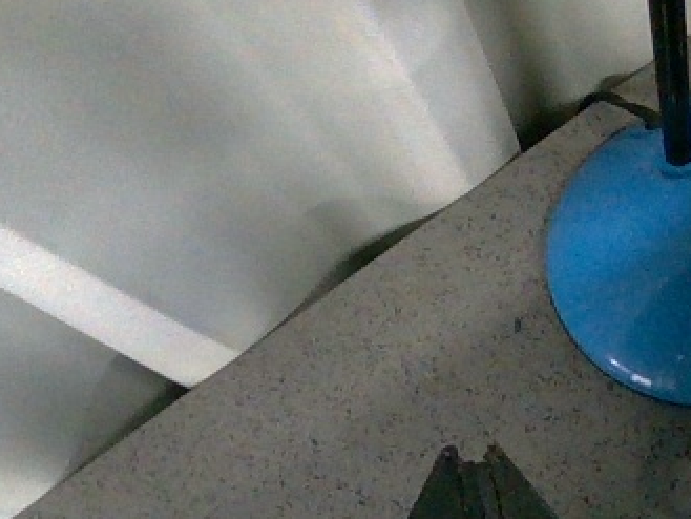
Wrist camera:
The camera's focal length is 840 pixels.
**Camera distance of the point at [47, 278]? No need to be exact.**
332 millimeters

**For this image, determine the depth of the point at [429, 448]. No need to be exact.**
374 millimeters

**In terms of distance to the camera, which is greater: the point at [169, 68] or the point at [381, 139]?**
the point at [381, 139]

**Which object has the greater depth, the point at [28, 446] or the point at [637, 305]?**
the point at [28, 446]

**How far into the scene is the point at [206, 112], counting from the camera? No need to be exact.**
352 millimeters

